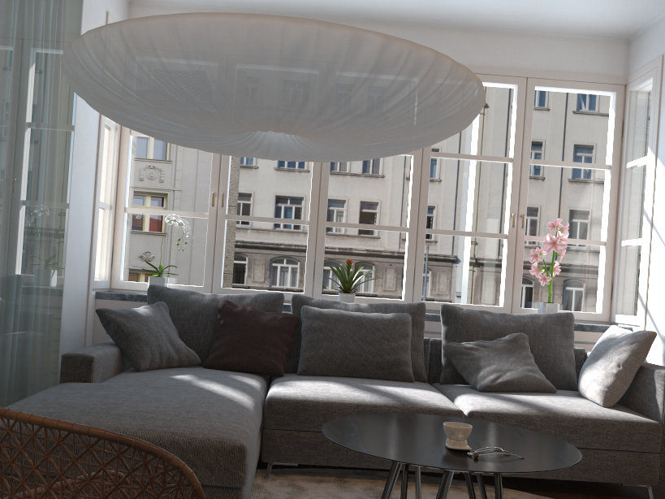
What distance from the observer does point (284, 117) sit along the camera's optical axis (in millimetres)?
2209

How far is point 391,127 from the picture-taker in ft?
7.63

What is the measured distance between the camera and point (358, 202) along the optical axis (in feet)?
197

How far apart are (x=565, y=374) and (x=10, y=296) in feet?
9.98

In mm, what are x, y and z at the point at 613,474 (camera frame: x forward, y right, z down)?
(3413, 1343, 1073)

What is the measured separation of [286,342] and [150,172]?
60.5 metres

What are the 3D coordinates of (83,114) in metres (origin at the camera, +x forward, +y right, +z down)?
(4.08, -1.41, -0.77)

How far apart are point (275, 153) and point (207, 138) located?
1.03 ft

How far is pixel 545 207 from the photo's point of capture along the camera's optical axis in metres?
53.2

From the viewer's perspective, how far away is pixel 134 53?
6.60 ft

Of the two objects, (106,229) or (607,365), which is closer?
(607,365)

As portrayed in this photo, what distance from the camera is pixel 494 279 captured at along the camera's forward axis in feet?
177

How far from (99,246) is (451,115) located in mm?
31003

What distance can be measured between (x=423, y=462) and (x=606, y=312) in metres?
3.41

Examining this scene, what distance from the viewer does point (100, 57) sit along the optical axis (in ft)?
6.87

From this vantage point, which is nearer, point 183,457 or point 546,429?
point 183,457

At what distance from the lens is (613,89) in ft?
16.6

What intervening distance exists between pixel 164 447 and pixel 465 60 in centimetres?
363

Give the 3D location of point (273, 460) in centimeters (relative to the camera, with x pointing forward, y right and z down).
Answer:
(335, -28, 100)

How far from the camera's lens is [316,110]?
2.15m

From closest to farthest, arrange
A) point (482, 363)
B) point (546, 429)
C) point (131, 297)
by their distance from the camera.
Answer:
point (546, 429), point (482, 363), point (131, 297)

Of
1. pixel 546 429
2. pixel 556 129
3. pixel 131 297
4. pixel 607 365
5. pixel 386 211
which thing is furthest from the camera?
pixel 386 211

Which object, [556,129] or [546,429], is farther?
[556,129]
